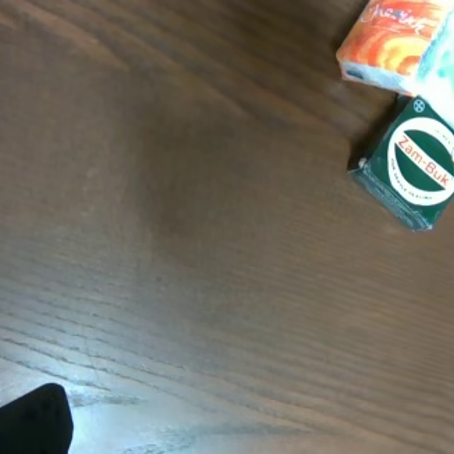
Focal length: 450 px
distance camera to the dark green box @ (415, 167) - 28.5 cm
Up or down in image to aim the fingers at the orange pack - Up
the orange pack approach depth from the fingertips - 22.2 cm
